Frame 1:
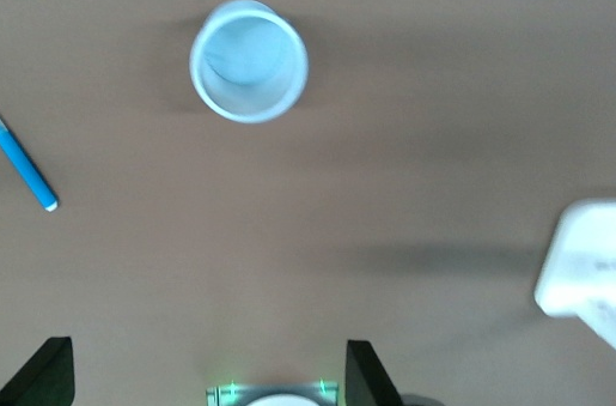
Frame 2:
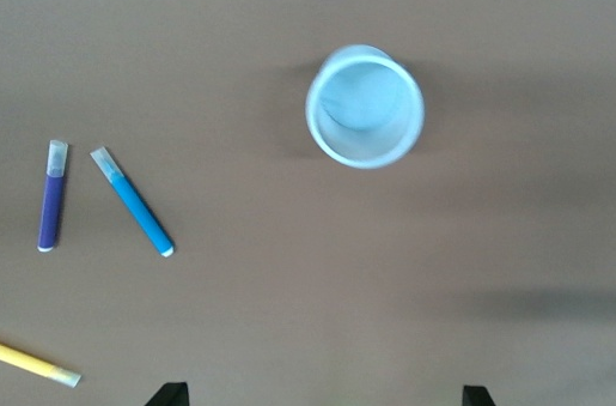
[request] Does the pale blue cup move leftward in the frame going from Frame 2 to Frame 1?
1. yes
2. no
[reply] 1
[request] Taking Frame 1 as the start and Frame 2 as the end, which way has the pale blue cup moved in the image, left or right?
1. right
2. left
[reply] 1
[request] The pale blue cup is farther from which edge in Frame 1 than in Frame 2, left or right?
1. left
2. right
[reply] 2
